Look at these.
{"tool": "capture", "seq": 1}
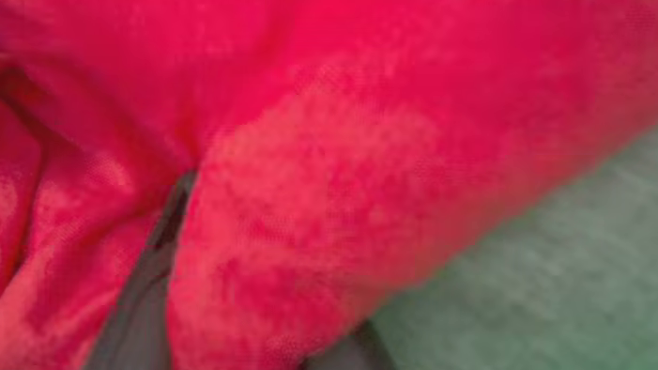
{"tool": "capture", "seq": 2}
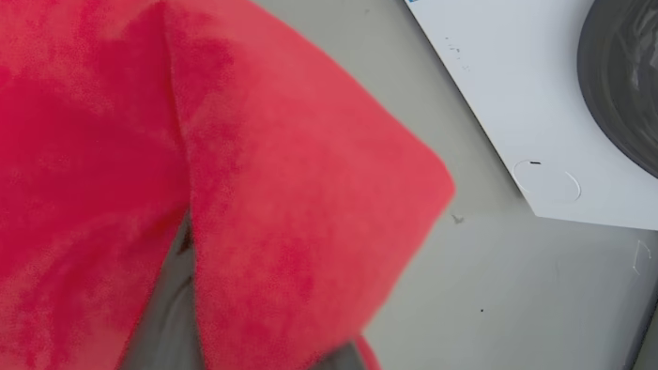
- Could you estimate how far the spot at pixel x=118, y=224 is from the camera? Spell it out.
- one hundred twenty-four millimetres
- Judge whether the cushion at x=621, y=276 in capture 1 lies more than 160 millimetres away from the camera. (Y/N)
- N
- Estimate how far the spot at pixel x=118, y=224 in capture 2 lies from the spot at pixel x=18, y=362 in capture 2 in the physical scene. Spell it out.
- fifty-two millimetres
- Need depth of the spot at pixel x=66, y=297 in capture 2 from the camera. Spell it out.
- one hundred twenty-four millimetres
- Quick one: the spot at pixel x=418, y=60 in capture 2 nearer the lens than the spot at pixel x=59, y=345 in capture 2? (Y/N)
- N
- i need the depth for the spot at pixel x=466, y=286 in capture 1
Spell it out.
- seventy-four millimetres
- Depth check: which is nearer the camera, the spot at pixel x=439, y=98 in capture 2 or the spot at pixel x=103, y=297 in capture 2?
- the spot at pixel x=103, y=297 in capture 2
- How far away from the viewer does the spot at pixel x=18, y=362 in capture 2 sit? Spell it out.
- one hundred twenty-two millimetres
